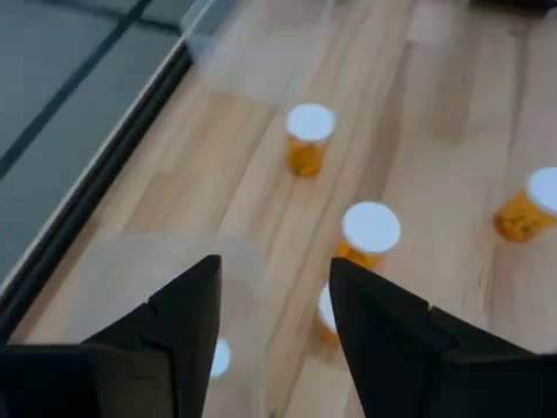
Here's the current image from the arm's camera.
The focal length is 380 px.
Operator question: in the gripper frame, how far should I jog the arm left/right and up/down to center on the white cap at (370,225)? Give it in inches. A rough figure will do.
right: 3 inches; down: 2 inches
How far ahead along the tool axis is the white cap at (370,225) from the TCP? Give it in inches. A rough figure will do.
7 inches
